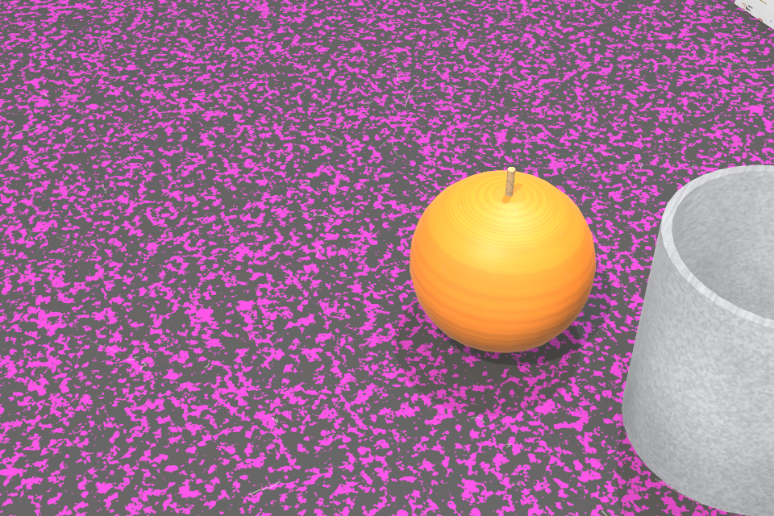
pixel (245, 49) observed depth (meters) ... 0.549
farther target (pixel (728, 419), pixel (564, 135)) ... pixel (564, 135)
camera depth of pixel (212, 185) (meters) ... 0.470
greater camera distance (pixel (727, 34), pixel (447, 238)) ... pixel (727, 34)
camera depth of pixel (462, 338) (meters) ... 0.381
